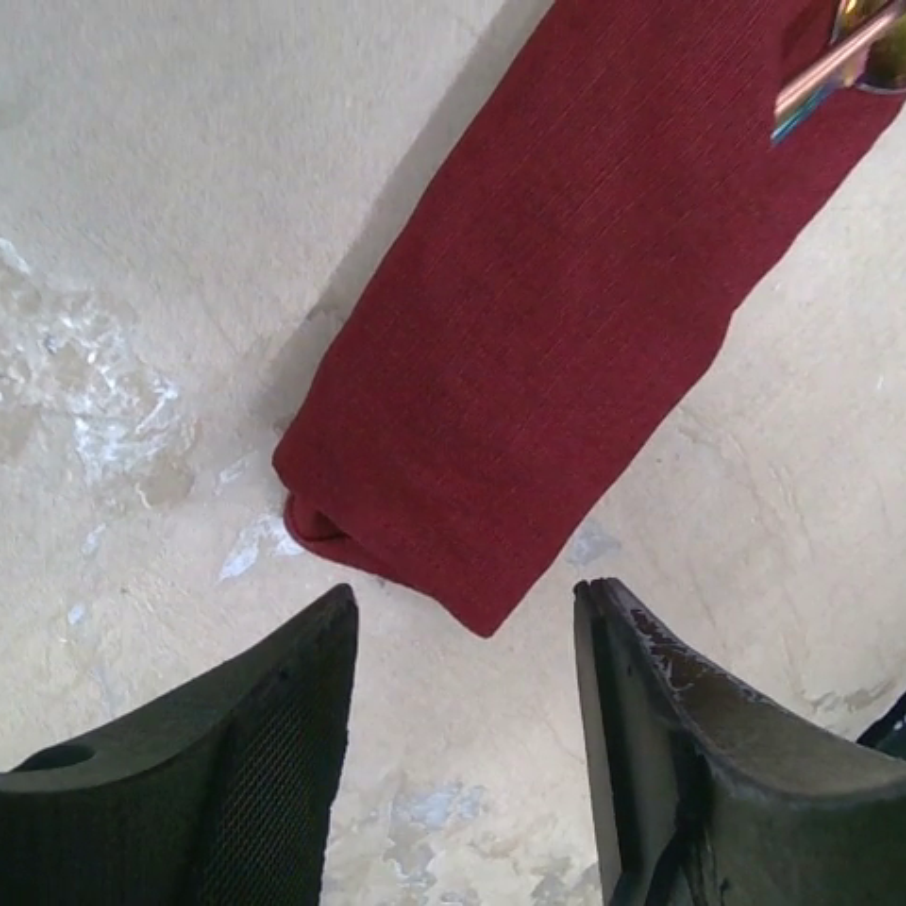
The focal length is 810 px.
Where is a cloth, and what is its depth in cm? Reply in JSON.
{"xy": [612, 208], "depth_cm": 19.0}
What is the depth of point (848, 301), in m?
0.25
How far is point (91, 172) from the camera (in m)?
0.17
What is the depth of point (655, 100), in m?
0.19
